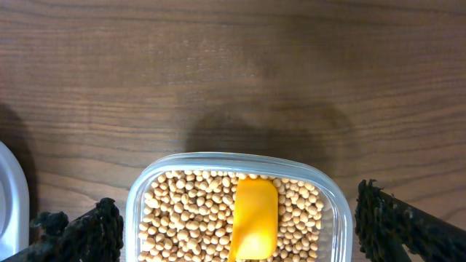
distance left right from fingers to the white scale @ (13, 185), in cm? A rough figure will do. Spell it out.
Left by twenty-two centimetres
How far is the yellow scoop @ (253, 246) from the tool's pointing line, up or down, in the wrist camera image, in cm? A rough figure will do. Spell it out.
Down by seven centimetres
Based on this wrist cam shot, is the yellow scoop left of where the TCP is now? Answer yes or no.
No
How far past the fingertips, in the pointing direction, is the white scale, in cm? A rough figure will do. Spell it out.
Twelve centimetres
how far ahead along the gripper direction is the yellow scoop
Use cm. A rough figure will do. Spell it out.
Four centimetres
